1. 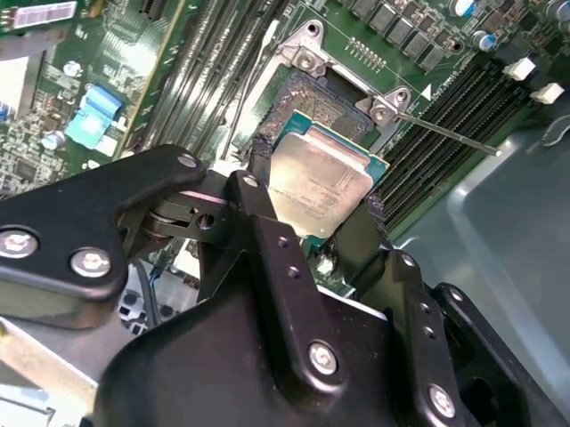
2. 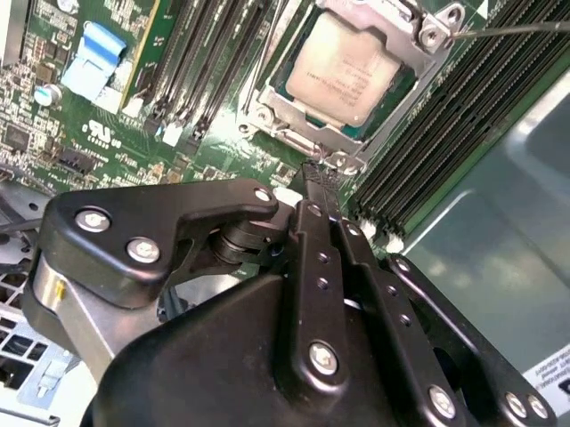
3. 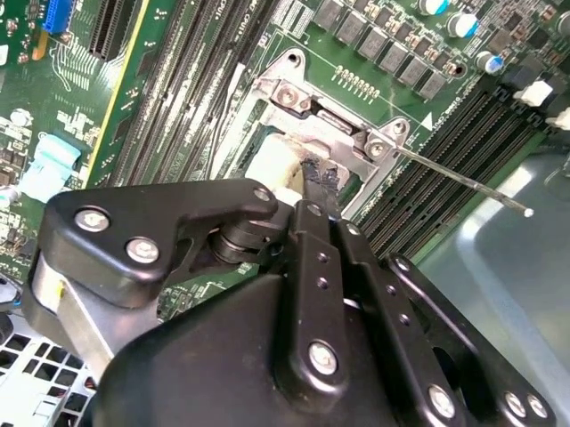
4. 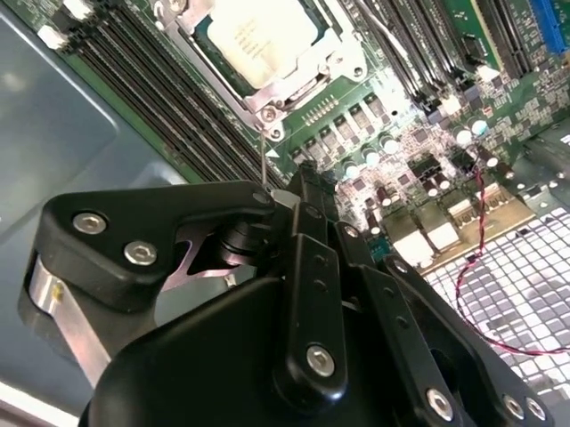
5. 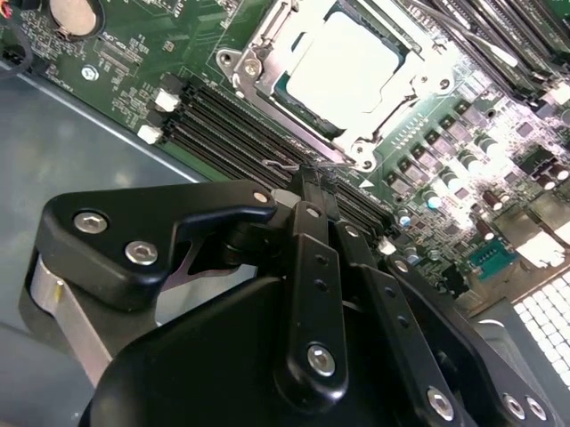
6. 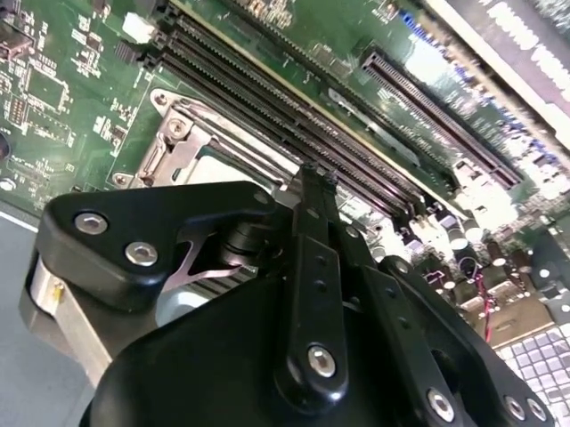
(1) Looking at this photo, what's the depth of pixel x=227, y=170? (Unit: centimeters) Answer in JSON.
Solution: {"value_cm": 17}
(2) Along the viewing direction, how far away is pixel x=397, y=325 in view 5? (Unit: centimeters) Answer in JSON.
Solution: {"value_cm": 8}
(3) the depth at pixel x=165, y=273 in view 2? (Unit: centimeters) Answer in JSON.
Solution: {"value_cm": 7}
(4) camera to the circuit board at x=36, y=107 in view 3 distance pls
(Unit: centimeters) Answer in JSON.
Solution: {"value_cm": 15}
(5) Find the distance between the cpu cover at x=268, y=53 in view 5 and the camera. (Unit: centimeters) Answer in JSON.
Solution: {"value_cm": 17}
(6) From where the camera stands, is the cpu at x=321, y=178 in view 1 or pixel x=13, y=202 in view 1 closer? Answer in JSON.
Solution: {"value": "pixel x=13, y=202 in view 1"}
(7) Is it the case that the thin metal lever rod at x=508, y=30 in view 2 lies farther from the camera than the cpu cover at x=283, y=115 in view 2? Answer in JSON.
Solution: {"value": false}
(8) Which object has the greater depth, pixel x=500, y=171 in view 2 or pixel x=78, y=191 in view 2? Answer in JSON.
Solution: {"value": "pixel x=500, y=171 in view 2"}
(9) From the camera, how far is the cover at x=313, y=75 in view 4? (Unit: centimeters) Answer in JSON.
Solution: {"value_cm": 18}
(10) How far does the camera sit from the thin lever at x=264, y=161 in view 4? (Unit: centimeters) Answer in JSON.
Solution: {"value_cm": 21}
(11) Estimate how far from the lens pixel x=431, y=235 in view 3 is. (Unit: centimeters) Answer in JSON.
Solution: {"value_cm": 19}
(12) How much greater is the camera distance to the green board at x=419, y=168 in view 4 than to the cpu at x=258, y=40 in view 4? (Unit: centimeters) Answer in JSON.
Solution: {"value_cm": 4}
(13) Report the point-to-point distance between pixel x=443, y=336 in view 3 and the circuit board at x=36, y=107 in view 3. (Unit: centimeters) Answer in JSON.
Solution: {"value_cm": 18}
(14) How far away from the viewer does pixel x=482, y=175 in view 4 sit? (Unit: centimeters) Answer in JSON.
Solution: {"value_cm": 21}
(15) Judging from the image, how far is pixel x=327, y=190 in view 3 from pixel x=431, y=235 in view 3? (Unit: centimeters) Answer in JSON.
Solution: {"value_cm": 8}
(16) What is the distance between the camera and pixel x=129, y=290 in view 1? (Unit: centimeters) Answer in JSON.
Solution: {"value_cm": 29}
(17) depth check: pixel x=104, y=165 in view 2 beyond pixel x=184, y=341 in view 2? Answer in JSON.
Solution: {"value": true}
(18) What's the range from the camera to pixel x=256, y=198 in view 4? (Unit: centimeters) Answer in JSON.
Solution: {"value_cm": 11}
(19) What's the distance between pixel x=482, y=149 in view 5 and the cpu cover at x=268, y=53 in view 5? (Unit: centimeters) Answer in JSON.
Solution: {"value_cm": 12}
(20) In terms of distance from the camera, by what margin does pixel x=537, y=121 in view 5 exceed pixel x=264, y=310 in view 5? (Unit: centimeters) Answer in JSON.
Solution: {"value_cm": 11}
